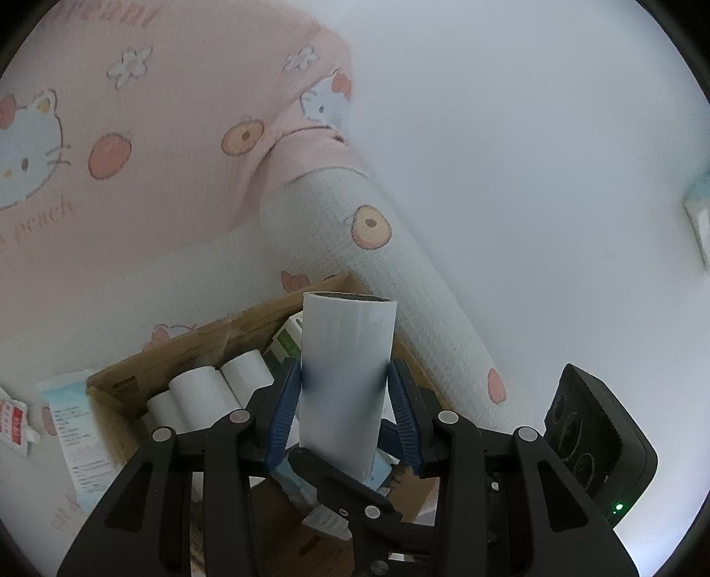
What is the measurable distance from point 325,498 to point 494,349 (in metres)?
0.34

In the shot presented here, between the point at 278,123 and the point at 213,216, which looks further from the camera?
the point at 213,216

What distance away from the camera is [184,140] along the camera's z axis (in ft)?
0.93

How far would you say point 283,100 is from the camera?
320 millimetres

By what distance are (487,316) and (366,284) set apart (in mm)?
190

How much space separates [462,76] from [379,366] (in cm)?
42.1

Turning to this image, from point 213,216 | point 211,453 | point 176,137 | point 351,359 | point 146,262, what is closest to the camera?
point 211,453

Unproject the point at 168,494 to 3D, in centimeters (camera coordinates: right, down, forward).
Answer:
(-4.8, 5.3, 4.6)

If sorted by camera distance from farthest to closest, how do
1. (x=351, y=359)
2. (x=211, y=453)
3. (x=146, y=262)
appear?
1. (x=146, y=262)
2. (x=351, y=359)
3. (x=211, y=453)

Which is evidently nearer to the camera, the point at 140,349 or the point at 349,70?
the point at 140,349

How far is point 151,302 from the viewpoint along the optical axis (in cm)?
31.2

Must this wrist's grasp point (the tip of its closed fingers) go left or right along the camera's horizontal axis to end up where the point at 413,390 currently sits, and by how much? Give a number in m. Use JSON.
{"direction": "right", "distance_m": 0.025}

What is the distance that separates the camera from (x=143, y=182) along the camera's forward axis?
279 millimetres

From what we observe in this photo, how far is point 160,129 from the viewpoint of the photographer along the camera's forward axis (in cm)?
24.5

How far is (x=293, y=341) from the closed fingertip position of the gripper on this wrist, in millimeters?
142

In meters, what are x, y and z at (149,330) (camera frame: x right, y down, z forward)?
(-0.266, 0.049, 0.293)

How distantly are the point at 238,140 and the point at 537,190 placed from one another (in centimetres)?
43.6

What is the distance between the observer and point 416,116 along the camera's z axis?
33.8 cm

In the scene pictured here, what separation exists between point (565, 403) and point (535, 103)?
38.4 cm

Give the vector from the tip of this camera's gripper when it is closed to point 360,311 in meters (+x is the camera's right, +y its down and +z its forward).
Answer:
(0.005, -0.028, -0.019)

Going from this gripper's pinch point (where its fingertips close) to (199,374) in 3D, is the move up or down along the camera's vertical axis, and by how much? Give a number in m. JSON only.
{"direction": "down", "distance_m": 0.031}

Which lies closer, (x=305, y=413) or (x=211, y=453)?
(x=211, y=453)

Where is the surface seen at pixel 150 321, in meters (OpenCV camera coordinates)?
(-0.270, 0.036, 0.300)

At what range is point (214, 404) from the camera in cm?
18.7

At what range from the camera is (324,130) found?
340 mm

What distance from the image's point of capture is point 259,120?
33.6 cm

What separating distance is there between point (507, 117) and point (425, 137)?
130 millimetres
